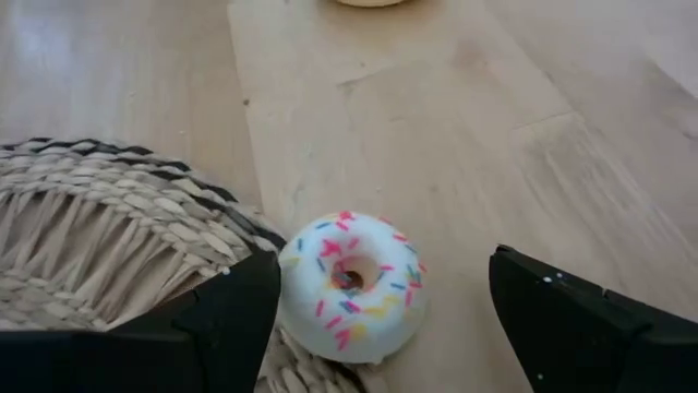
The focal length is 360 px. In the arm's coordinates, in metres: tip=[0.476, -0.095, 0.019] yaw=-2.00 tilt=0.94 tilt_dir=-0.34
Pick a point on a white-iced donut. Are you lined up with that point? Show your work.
White-iced donut: pixel (352, 305)
Spot straight below the gripper: (386, 260)
Error right in the image ≈ -0.010 m
Error up in the image ≈ -0.014 m
Image right, in the arm's axes = (cos(yaw), sin(yaw)) = (cos(-2.00), sin(-2.00)) = (-0.416, -0.909)
Image up, in the arm's axes = (-sin(yaw), cos(yaw)) = (0.909, -0.416)
Move = error right × image right + error up × image up = -0.010 × (-0.416, -0.909) + (-0.014) × (0.909, -0.416) = (-0.009, 0.015) m
Target = tip + move = (0.476, -0.095) + (-0.009, 0.015) = (0.467, -0.080) m
Length of the move = √((-0.009)² + 0.015²) = 0.017 m
Lined up (within 0.02 m)? 0.017 < 0.02, so yes
